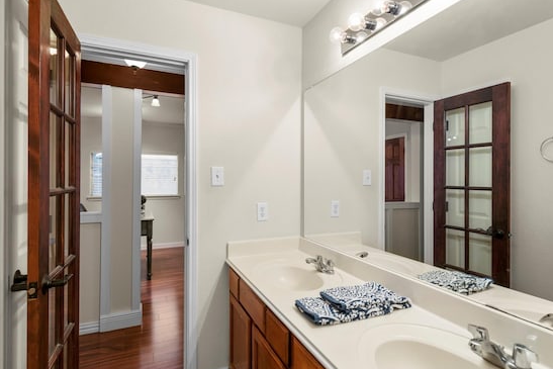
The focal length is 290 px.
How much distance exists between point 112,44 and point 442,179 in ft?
5.95

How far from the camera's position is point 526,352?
782 millimetres

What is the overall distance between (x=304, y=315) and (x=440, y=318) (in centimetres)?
50

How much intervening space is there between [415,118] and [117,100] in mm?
2475

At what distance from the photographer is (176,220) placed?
5.82 m

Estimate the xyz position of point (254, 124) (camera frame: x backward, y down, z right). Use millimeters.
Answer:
(-1959, -407, -151)

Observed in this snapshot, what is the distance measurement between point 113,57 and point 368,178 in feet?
5.40

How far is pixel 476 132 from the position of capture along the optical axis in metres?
1.03

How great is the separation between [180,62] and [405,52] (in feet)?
4.22

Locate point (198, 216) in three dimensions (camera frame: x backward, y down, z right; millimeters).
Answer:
(-1838, 201, -490)

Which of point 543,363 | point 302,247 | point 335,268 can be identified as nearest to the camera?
point 543,363

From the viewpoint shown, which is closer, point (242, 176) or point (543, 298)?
point (543, 298)

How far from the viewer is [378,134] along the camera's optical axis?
60.5 inches

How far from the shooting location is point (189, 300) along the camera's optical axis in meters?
1.85

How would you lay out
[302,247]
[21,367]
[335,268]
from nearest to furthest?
[21,367] → [335,268] → [302,247]

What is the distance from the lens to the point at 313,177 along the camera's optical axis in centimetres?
200

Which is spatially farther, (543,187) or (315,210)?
(315,210)

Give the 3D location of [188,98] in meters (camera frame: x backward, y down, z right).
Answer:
(-1.79, -0.54, -0.55)

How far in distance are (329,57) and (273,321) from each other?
1539mm

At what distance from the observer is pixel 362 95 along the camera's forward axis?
1627 mm

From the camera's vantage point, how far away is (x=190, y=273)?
6.05 feet

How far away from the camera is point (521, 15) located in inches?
34.7

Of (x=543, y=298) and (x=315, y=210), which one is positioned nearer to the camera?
(x=543, y=298)
